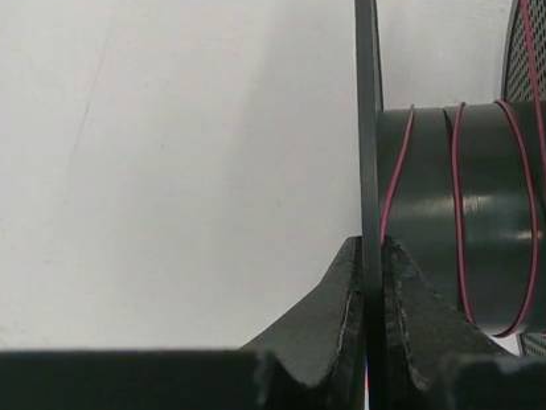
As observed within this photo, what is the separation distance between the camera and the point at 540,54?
0.608 ft

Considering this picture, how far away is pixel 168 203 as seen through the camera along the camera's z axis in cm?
37.1

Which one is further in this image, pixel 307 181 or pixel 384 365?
pixel 307 181

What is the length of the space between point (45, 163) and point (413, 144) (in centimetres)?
29.5

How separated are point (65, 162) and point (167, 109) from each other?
0.254 feet

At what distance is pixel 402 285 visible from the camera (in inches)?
4.11

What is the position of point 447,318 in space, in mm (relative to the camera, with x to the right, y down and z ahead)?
(28, 18, 88)

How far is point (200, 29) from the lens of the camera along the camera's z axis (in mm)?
354

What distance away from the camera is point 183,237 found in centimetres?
36.9

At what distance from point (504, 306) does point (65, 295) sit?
1.023ft

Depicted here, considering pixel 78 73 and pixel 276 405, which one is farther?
pixel 78 73

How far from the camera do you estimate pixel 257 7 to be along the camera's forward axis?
34.0 centimetres

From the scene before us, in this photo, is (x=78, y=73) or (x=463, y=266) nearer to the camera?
(x=463, y=266)

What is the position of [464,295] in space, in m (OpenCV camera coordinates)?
(0.055, 0.026, 0.159)

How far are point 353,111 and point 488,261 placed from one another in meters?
0.183

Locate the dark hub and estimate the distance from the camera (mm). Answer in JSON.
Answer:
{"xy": [431, 216], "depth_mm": 158}

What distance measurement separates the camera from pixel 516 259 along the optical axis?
15.5cm

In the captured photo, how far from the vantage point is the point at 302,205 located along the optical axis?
341mm
